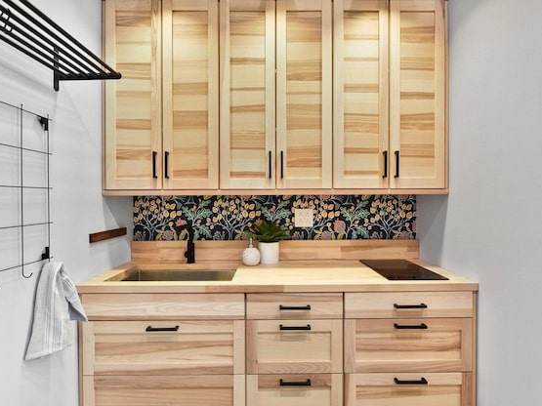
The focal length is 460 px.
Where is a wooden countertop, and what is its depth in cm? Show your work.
Position in the image: (273, 279)
Opposite edges: (77, 285), (476, 282)
Size in the image = sqrt((476 - 77)^2 + (285 - 282)^2) = 399 px
Real size: about 190.6 cm
Distance from the camera = focal length * real size / size in the image = 460 * 190.6 / 399 = 219.7 cm
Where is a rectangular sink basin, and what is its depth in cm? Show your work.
Position in the image: (181, 275)
Opposite edges: (121, 279), (233, 274)
Size in the image = sqrt((233 - 121)^2 + (279 - 274)^2) = 112 px
Real size: about 62.6 cm
Distance from the camera = focal length * real size / size in the image = 460 * 62.6 / 112 = 257.1 cm
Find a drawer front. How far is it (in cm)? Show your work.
Position in the image: (164, 305)
Opposite edges: (84, 305), (244, 305)
Size in the image = 244 - 84 = 160 px
Real size: about 73.2 cm
Distance from the camera = focal length * real size / size in the image = 460 * 73.2 / 160 = 210.4 cm
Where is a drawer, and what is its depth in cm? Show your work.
Position in the image: (163, 347)
Opposite edges: (83, 347), (243, 347)
Size in the image = 243 - 83 = 160 px
Real size: about 73.5 cm
Distance from the camera = focal length * real size / size in the image = 460 * 73.5 / 160 = 211.3 cm
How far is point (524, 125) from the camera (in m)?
1.782
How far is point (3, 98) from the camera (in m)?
1.604
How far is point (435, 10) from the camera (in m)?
2.378
